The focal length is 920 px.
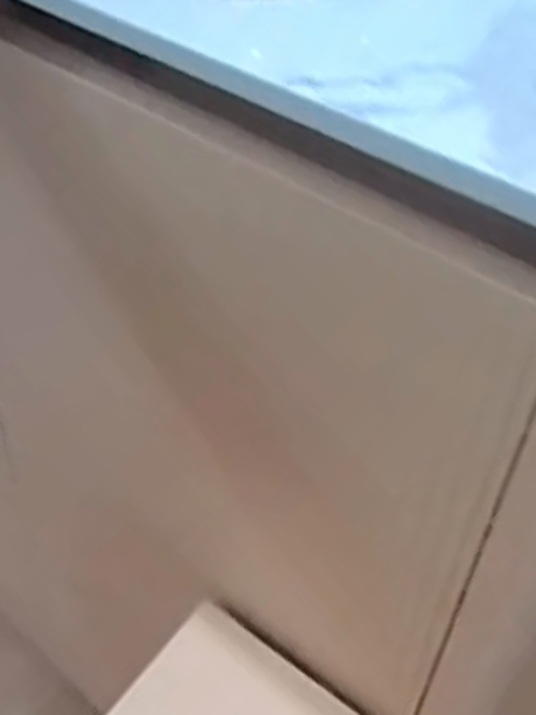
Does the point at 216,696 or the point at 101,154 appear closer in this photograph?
the point at 216,696

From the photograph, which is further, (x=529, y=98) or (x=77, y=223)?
(x=77, y=223)

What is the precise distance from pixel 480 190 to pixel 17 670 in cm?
102.3

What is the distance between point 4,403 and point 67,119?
0.294 m

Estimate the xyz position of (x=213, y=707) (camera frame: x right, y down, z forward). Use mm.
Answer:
(-35, 216, 591)

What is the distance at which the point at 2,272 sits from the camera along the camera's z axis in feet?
2.371

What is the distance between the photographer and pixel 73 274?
0.765 meters

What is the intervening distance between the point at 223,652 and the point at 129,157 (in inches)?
14.81

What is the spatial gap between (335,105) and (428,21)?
7.8 cm

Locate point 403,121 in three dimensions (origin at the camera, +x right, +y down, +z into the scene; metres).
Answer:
(0.047, -0.083, 0.318)

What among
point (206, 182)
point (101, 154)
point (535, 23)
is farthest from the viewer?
point (206, 182)

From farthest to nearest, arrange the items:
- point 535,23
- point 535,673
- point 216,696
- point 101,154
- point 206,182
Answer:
point 535,673
point 206,182
point 101,154
point 216,696
point 535,23

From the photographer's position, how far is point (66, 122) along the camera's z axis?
65.2 cm

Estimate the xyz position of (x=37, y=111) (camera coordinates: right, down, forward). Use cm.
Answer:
(-16.1, -17.2, 61.9)

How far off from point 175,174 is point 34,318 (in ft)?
0.568

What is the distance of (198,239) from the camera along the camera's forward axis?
802mm

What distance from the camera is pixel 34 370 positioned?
0.812m

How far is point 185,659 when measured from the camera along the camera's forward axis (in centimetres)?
59.5

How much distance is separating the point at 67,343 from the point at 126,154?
187mm

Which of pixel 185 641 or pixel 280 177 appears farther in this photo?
pixel 280 177

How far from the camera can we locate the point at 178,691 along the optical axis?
590 mm

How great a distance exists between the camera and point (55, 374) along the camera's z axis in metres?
0.825

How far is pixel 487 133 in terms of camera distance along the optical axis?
0.311m
